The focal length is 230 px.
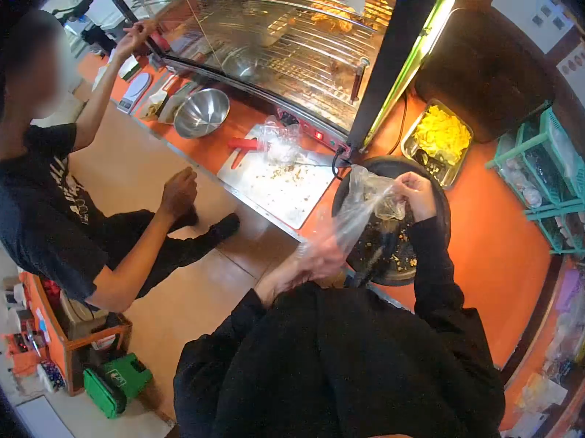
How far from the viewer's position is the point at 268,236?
138.0 centimetres

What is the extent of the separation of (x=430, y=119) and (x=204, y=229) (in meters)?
1.441

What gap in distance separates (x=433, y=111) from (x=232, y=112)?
686 mm

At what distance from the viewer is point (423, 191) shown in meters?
0.355

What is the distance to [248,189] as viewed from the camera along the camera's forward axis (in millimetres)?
630

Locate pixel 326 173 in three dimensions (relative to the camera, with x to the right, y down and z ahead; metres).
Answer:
(0.095, -0.128, 0.624)

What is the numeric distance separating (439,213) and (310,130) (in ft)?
1.419

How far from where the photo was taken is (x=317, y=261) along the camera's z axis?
1.421ft

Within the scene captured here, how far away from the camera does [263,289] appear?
426 millimetres

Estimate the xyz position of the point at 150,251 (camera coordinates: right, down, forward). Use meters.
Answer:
(-0.355, 0.077, 0.475)

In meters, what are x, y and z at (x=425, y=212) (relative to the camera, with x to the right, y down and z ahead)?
(0.236, -0.014, 0.353)

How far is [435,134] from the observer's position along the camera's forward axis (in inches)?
23.08

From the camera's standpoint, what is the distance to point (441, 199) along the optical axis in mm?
537

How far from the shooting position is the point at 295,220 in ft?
2.000

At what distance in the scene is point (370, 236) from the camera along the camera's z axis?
0.573 m
